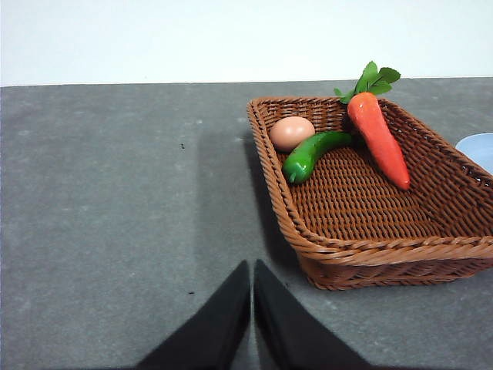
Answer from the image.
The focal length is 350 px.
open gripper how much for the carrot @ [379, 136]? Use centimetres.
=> About 2.9 centimetres.
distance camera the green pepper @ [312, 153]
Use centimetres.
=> About 38.3 centimetres.
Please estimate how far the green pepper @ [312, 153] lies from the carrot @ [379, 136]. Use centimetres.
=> About 8.5 centimetres.
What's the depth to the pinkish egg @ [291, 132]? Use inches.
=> About 16.5 inches.
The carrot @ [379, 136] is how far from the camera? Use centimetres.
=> About 40.3 centimetres.
